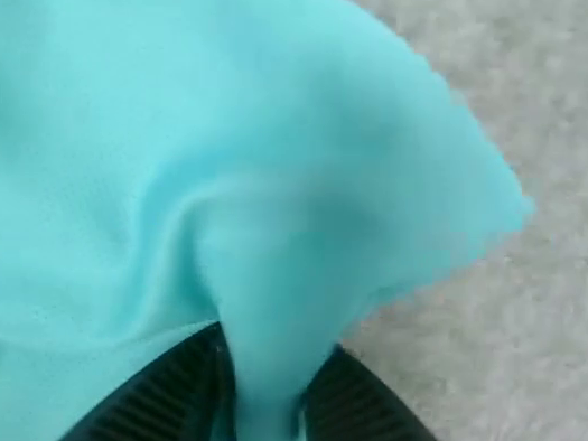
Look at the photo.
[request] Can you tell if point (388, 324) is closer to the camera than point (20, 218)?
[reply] no
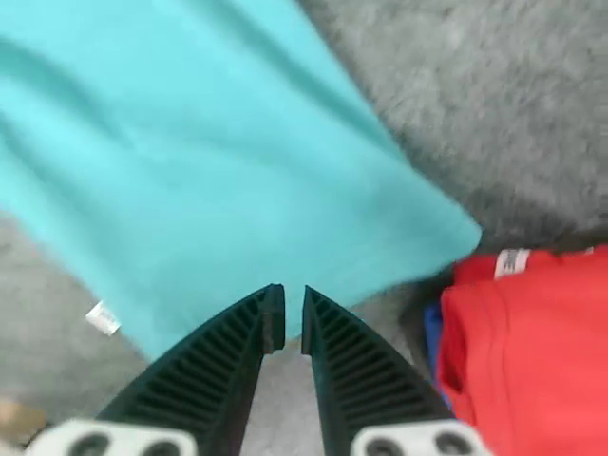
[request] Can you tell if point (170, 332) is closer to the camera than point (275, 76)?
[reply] no
